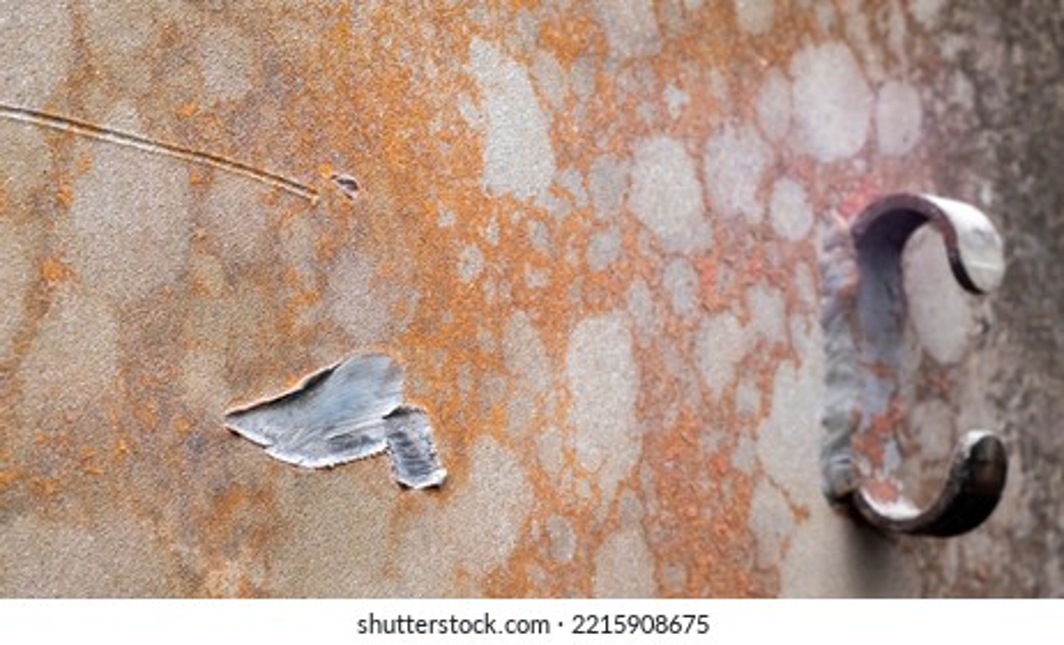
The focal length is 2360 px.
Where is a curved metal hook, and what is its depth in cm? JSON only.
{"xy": [880, 362], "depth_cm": 68.0}
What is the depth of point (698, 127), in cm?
63.3
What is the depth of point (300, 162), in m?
0.548
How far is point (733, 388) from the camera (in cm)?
63.6
